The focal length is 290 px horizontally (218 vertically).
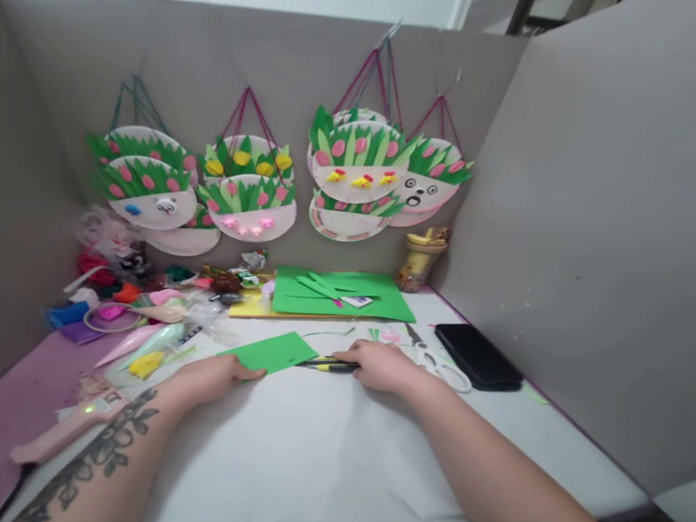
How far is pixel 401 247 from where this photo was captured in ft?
2.43

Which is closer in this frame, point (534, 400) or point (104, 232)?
point (534, 400)

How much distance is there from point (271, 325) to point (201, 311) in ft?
0.43

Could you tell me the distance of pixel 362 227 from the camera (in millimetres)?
641

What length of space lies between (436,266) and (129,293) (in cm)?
68.5

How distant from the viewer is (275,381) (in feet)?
1.32

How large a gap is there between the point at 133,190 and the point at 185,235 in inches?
5.63

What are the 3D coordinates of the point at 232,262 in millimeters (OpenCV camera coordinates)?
(-276, 5, 674)

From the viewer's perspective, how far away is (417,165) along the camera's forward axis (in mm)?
625

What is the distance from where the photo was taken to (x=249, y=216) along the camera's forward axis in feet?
1.91

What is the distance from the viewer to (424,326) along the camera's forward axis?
60.4cm

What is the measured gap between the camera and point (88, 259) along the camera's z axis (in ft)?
1.66

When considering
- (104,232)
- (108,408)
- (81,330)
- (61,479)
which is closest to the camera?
(61,479)

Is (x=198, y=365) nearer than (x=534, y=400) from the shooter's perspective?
Yes

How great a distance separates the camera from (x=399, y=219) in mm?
670

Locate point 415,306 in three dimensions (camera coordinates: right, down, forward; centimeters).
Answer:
(15.2, 14.1, 69.2)

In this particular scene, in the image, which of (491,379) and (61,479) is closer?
(61,479)

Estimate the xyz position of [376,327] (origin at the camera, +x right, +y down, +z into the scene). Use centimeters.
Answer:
(5.5, 17.4, 57.3)

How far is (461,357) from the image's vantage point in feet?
1.65

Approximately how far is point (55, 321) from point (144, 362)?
8.36 inches

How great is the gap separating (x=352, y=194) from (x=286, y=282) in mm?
278

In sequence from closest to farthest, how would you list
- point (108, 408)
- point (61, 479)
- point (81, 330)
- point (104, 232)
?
1. point (61, 479)
2. point (108, 408)
3. point (81, 330)
4. point (104, 232)

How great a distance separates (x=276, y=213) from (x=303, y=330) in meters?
0.31
